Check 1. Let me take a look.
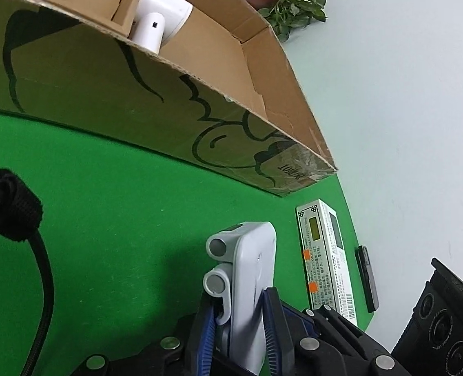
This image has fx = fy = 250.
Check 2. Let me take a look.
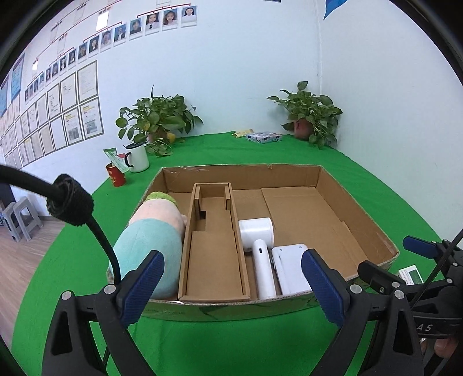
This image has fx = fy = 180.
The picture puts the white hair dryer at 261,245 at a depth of 0.264 meters.
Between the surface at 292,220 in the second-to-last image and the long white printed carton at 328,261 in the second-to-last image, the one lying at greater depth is the surface at 292,220 in the second-to-last image.
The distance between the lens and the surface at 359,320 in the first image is 0.399 meters.
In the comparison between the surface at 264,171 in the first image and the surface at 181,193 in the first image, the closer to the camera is the surface at 181,193 in the first image.
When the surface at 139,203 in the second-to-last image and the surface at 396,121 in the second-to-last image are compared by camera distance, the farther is the surface at 396,121 in the second-to-last image.
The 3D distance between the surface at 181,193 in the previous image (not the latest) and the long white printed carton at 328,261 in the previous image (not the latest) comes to 0.183 meters.
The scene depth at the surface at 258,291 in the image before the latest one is 0.112 meters.
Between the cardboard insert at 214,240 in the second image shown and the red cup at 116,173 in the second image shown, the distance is 0.490 meters.
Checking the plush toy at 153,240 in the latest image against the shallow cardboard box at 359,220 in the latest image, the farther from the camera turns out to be the shallow cardboard box.
